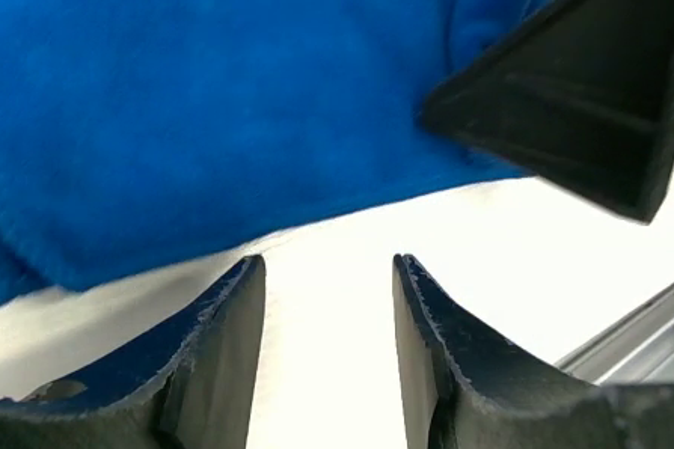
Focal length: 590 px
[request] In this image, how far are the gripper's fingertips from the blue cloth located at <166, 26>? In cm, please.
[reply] About 7.4 cm.
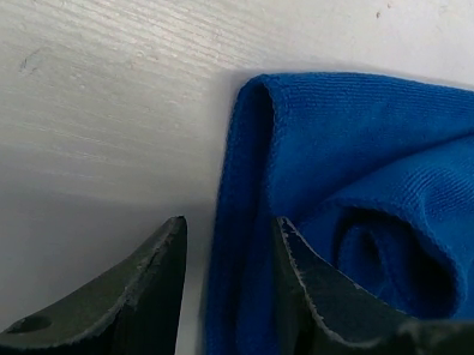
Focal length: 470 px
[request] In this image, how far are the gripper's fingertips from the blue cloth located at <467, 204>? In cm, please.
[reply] About 8.9 cm.
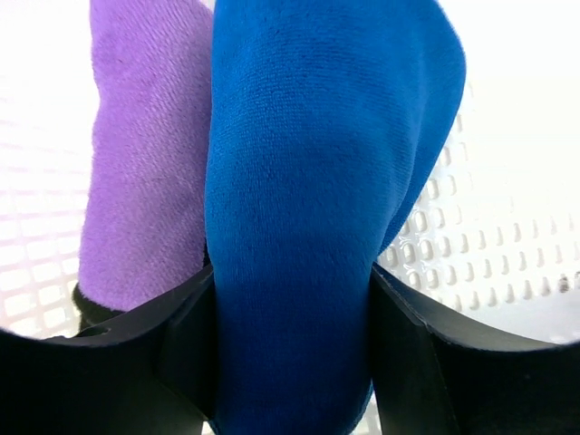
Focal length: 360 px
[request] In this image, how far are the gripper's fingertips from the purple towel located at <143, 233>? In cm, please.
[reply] About 6.1 cm.
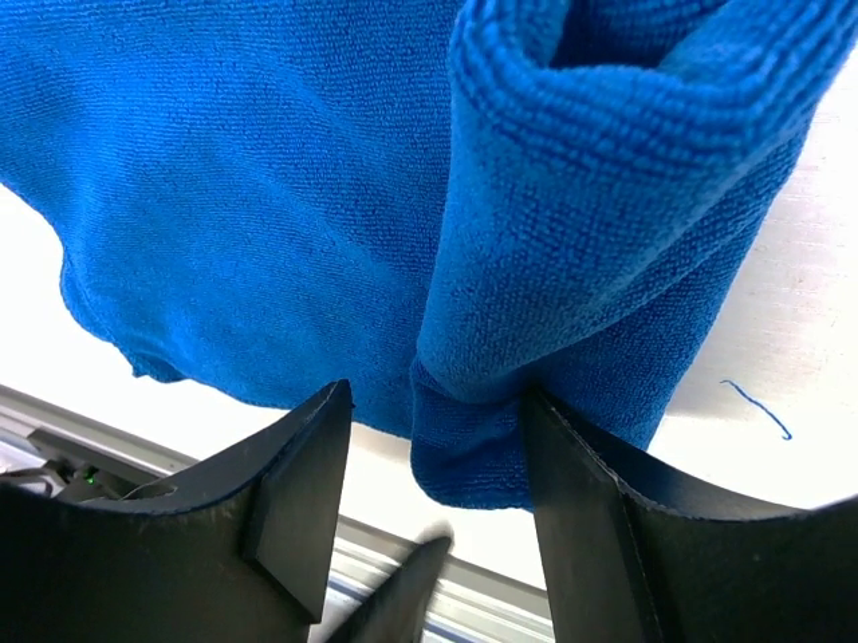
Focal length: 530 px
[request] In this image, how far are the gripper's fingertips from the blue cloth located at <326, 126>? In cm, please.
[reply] About 7.5 cm.
